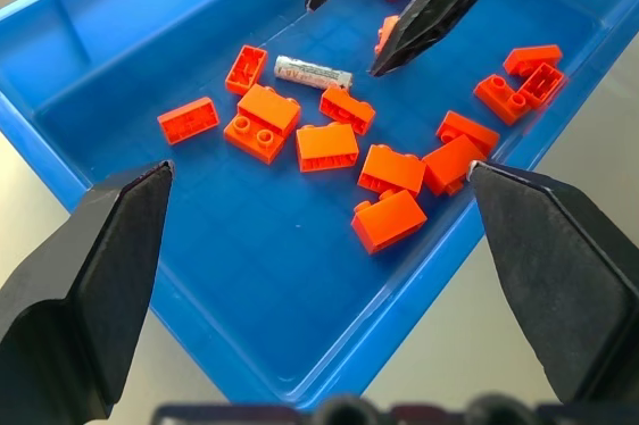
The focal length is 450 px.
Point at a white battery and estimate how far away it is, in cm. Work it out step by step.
Location: (292, 69)
Edge pixels: (275, 65), (351, 84)
Size in the image = √((351 − 275)² + (84 − 65)²) = 78 px
True size ≈ 4.4 cm
Distance from the camera = focal length × true size ÷ size in the image = 450 × 4.4 ÷ 78 = 25.4 cm
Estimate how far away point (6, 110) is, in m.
0.18
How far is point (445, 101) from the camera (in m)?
0.25
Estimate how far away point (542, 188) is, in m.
0.08
